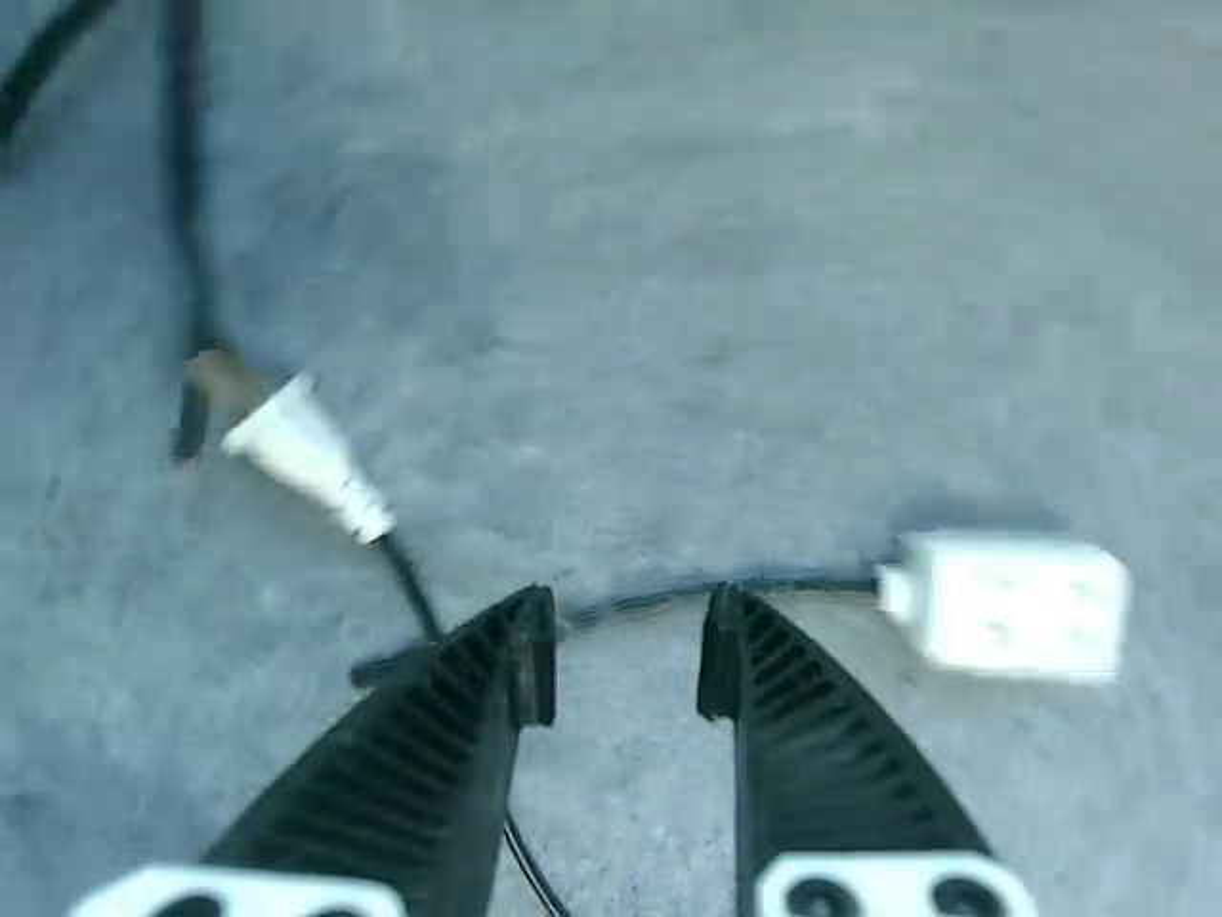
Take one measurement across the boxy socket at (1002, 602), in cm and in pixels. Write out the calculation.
True size ≈ 3.6 cm
Endpoints: (998, 676), (1007, 533)
Apparent size = √((1007 - 998)² + (676 - 533)²) = 143 px
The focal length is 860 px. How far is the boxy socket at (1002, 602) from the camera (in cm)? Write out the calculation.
Distance from the camera = focal length × true size / apparent size = 860 × 3.6 / 143 = 21.7 cm
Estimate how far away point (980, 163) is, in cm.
22.3
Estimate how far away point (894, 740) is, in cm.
9.5
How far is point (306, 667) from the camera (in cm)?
21.0
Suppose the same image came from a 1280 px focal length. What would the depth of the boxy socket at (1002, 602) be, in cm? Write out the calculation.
Distance from the camera = focal length × true size / apparent size = 1280 × 3.6 / 143 = 32.2 cm
